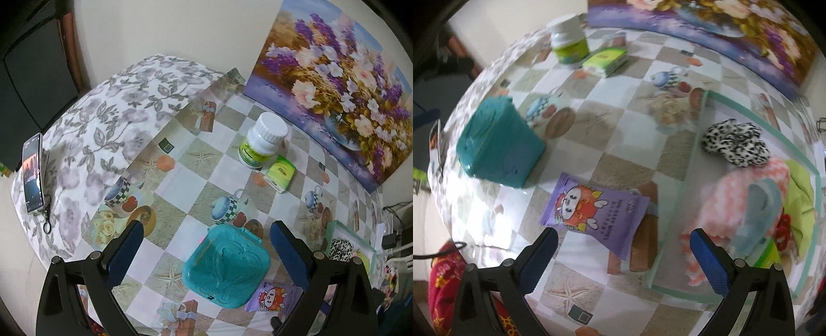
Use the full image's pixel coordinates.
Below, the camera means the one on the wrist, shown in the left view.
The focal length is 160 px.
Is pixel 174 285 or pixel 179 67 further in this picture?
pixel 179 67

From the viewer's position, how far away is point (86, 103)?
1.006 feet

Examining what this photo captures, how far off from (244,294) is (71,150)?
396 mm

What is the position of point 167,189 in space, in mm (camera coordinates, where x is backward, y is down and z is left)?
(-246, 19, 61)

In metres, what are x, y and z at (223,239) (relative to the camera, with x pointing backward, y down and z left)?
(-0.150, 0.062, -0.018)

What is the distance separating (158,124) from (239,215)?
23.6 centimetres

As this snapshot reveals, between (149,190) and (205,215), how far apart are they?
98 mm

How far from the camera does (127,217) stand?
0.696 feet

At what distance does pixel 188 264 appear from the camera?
0.454ft

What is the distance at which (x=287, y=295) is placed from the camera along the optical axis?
0.185 m

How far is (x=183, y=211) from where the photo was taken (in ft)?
0.787

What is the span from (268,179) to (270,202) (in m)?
0.043

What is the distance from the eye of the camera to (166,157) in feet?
0.869

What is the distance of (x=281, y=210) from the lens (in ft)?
0.879

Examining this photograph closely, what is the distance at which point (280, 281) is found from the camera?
21.2cm

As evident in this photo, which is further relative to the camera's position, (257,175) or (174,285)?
(257,175)

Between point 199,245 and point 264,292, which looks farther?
point 264,292
